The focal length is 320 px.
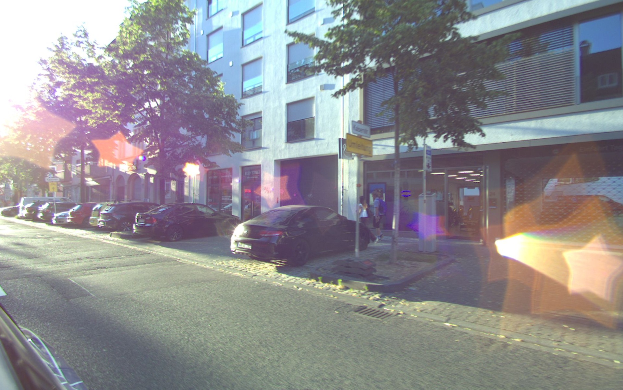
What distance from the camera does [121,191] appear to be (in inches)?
1256

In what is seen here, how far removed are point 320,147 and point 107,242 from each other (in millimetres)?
9481

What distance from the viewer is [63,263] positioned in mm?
7943

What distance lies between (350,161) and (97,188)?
3228 centimetres

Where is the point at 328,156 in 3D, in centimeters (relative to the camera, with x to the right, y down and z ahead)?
(103, -172, 1523)

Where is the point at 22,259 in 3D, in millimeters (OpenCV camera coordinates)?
(-7429, 1667, 8455)

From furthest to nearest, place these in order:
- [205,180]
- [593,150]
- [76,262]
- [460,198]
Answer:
[460,198] → [205,180] → [593,150] → [76,262]

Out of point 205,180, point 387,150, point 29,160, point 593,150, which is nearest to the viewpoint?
point 593,150

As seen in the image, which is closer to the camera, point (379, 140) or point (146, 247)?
point (146, 247)

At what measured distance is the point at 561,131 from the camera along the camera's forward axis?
30.0 ft

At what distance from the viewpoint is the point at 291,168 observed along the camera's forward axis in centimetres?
1691

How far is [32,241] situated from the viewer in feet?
41.2

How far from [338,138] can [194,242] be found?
7299 millimetres

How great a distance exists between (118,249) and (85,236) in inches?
235

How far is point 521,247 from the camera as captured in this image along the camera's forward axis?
32.1 feet

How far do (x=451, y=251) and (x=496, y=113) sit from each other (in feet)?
15.3

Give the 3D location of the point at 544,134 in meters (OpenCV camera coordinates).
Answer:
(6.92, -1.69, 9.42)

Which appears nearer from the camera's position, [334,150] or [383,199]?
[383,199]

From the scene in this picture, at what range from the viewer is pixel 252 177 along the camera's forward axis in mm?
18366

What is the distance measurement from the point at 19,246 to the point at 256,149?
10.7 meters

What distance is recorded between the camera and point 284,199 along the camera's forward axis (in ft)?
56.3

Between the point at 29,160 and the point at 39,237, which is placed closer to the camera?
the point at 39,237

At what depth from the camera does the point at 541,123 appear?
31.0 feet
